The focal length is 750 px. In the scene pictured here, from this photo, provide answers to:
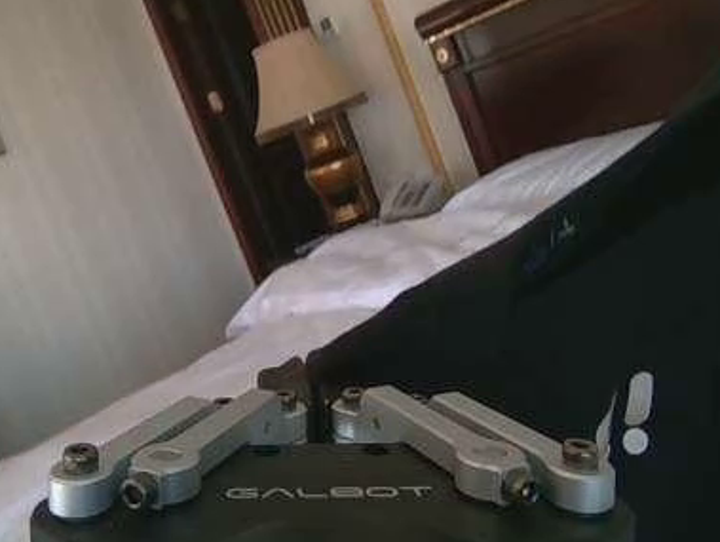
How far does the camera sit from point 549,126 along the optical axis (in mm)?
2215

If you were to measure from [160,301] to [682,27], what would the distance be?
2.557 metres

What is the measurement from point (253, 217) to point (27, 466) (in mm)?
2613

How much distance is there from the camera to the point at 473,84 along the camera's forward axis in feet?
7.656

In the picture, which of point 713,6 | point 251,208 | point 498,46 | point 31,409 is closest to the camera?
point 713,6

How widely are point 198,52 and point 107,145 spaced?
25.94 inches

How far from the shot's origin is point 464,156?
99.24 inches

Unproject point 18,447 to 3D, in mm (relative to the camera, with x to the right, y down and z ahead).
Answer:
(-1471, 765, 3128)

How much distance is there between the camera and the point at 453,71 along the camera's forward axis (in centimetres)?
232.3

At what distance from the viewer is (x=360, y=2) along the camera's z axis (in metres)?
2.562

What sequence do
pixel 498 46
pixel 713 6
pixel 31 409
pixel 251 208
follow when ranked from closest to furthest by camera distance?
pixel 713 6 → pixel 498 46 → pixel 31 409 → pixel 251 208

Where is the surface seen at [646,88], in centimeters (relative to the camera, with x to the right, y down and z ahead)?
(72.2, -46.7, 196.8)

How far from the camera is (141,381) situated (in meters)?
3.494

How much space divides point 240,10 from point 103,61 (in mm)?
715

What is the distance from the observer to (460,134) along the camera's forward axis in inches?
98.23

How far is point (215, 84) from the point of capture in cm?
364.8

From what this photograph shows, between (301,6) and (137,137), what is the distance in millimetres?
1209

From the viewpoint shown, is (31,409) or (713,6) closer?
(713,6)

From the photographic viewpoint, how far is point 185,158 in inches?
145.62

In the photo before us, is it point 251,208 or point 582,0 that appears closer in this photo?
point 582,0

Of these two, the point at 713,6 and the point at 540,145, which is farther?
the point at 540,145

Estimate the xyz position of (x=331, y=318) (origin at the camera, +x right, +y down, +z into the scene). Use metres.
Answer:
(-0.061, 0.094, 1.520)

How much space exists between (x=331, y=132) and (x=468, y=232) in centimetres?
128.2
